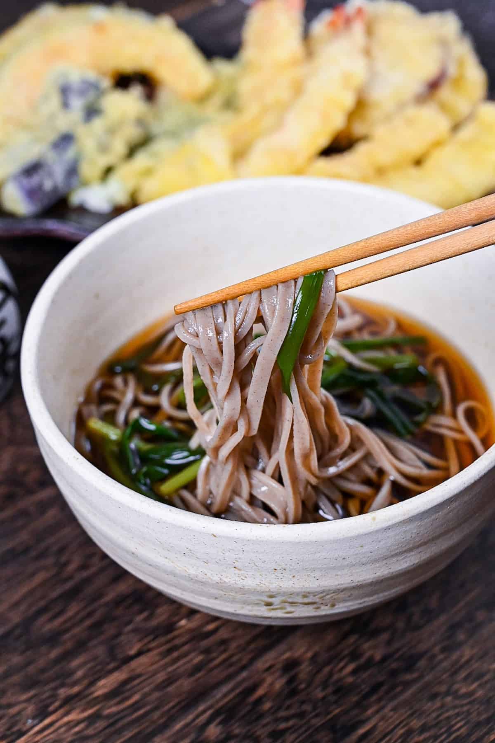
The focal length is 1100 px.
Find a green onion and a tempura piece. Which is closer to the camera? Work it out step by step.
Green onion: pixel (299, 326), depth ≈ 32.4 cm
Tempura piece: pixel (315, 103), depth ≈ 51.5 cm
Compare the depths: 32.4 < 51.5
Answer: green onion
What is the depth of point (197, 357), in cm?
33.3
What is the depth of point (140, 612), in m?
0.373
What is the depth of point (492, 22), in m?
0.629
